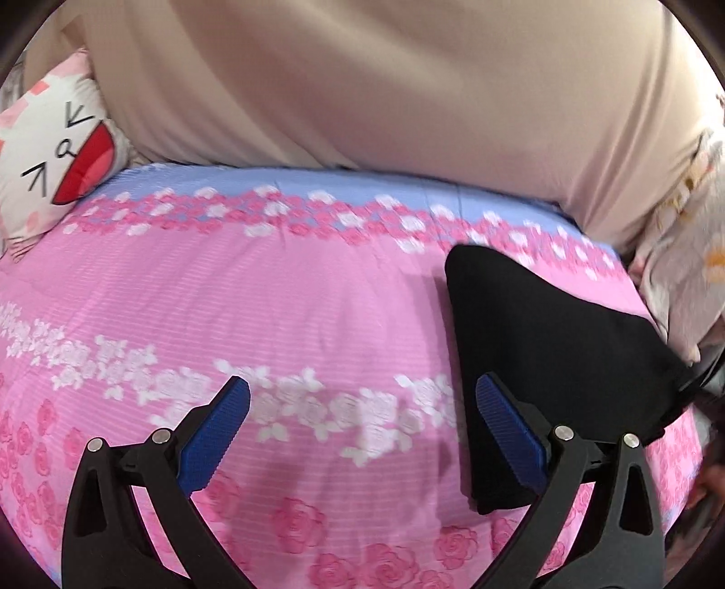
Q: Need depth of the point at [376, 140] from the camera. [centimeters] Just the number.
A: 38.1
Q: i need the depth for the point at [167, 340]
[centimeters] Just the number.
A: 19.9
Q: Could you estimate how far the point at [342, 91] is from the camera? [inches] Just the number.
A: 11.8
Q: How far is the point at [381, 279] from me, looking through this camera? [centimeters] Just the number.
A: 29.8
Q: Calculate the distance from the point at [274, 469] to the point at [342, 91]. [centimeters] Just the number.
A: 41.5
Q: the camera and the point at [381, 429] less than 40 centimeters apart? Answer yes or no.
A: Yes
